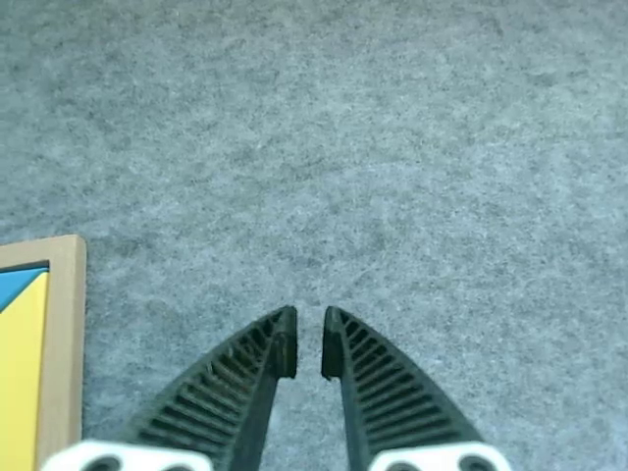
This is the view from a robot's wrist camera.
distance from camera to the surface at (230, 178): 19.5cm
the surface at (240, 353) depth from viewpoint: 10.4cm
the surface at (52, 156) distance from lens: 19.7cm
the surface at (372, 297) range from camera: 17.2cm
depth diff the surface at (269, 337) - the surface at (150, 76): -10.4cm
